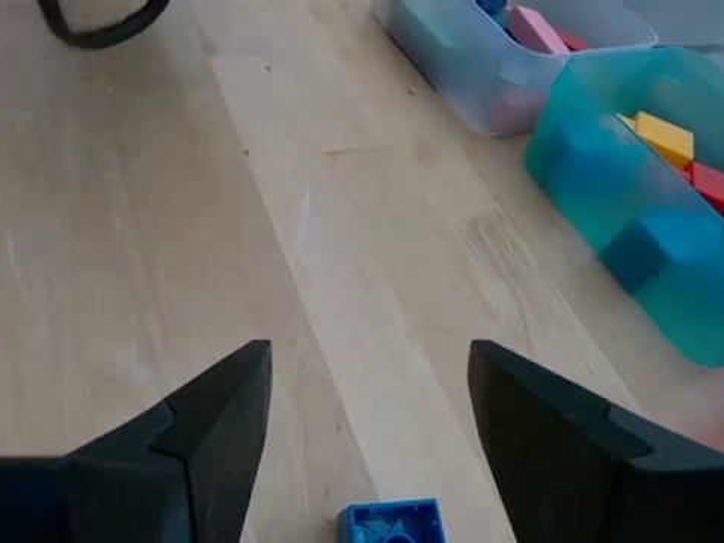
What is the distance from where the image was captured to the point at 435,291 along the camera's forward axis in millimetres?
252

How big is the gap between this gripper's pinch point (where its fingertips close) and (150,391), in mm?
118

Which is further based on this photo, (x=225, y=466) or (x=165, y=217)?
(x=165, y=217)

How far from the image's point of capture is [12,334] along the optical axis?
0.184 m

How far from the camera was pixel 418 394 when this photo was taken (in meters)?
0.217

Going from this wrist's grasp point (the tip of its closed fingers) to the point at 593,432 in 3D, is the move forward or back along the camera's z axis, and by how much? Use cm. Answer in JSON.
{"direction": "back", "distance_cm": 4.2}

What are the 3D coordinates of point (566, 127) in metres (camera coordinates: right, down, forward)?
(0.118, -0.083, 0.293)

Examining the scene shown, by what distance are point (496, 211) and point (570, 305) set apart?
0.224 ft

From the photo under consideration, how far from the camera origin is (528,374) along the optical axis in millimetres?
88

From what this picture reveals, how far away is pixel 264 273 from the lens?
23.2 cm

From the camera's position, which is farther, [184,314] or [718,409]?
[718,409]

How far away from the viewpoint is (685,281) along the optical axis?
25.6 cm

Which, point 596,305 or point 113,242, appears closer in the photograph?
point 113,242

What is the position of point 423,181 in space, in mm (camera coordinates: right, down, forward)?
(36, -54, 298)

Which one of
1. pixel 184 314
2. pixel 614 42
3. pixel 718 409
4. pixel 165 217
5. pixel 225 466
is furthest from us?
pixel 614 42

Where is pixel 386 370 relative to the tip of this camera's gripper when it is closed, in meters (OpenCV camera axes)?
(0.009, 0.025, 0.110)

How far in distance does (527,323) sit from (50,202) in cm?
24.2

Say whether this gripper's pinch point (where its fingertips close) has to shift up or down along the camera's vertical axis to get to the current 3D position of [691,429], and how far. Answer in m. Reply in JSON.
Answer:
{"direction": "down", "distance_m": 0.056}

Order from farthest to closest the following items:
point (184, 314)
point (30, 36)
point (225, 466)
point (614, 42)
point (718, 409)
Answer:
point (614, 42)
point (30, 36)
point (718, 409)
point (184, 314)
point (225, 466)

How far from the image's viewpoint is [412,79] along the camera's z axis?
35.9 cm

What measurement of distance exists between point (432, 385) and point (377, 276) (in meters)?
0.060

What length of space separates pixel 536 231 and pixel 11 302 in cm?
27.2

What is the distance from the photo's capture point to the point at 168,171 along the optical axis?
0.253m

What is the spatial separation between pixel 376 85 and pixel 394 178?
0.091 metres

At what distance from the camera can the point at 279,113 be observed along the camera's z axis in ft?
0.987

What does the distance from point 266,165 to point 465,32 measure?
0.156 metres

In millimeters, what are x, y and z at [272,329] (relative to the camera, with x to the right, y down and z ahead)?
(-40, 26, 216)
